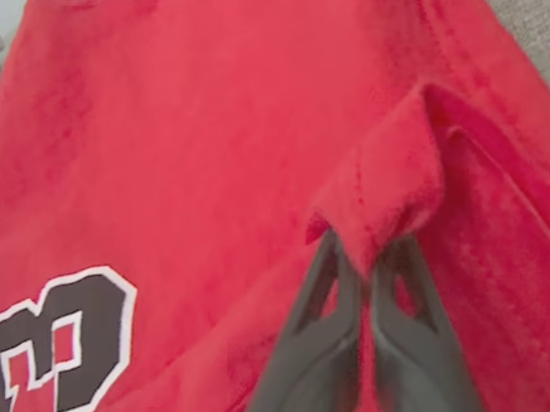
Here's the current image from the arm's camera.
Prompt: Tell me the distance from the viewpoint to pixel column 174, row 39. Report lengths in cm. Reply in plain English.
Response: Pixel column 174, row 39 has a depth from the camera of 24.2 centimeters.

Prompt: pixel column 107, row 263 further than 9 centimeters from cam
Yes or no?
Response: yes

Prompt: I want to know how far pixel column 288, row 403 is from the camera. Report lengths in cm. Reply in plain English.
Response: The z-distance from the camera to pixel column 288, row 403 is 7.1 centimeters.

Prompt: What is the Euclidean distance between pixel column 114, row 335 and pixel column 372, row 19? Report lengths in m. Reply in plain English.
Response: Straight-line distance, pixel column 114, row 335 to pixel column 372, row 19: 0.120 meters.

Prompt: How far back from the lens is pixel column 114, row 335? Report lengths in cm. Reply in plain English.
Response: Pixel column 114, row 335 sits 19.7 centimeters from the camera.

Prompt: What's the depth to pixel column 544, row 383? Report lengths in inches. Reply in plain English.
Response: In this image, the depth of pixel column 544, row 383 is roughly 4.3 inches.

